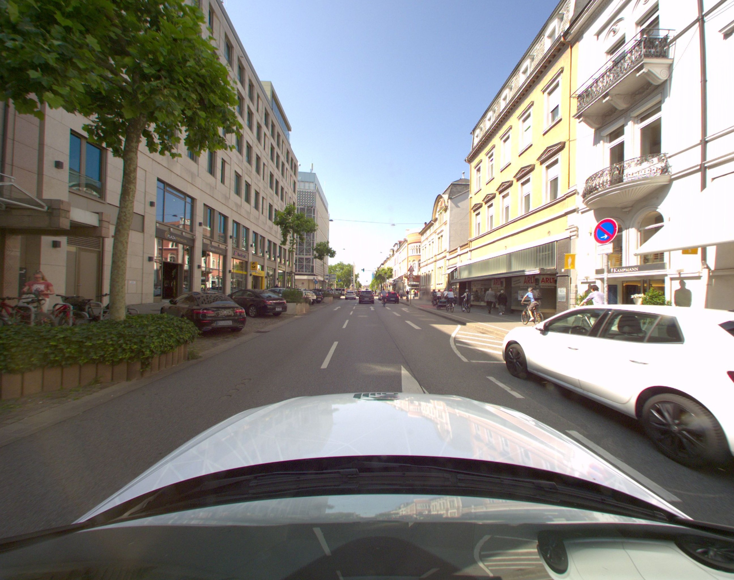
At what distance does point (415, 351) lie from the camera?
22.7 feet

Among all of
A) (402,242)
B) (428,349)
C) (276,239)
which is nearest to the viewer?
(428,349)

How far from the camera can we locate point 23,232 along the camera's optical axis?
10072 millimetres

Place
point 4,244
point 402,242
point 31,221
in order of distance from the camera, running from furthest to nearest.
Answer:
point 402,242 > point 4,244 > point 31,221

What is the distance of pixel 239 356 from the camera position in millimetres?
6518

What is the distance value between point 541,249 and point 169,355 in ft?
58.2

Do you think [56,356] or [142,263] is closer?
[56,356]

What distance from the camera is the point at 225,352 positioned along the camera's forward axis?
699 cm

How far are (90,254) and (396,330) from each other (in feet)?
49.5

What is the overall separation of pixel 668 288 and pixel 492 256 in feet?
41.9

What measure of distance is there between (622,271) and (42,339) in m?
16.6

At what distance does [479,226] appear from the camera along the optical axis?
25.8 meters

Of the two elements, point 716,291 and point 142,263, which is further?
point 142,263

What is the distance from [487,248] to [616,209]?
39.8ft

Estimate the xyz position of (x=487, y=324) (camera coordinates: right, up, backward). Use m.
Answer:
(5.36, -1.68, -12.79)

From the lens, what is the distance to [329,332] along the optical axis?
1023 cm

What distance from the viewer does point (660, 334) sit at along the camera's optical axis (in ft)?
9.52

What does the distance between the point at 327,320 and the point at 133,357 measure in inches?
367

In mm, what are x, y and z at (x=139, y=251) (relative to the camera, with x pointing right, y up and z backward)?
(-13470, 2079, -15880)

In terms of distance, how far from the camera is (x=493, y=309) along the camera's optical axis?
22.6 metres

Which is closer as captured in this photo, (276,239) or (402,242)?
(276,239)

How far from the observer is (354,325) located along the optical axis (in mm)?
11991

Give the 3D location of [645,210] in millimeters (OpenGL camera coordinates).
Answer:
(10170, 2869, -10224)
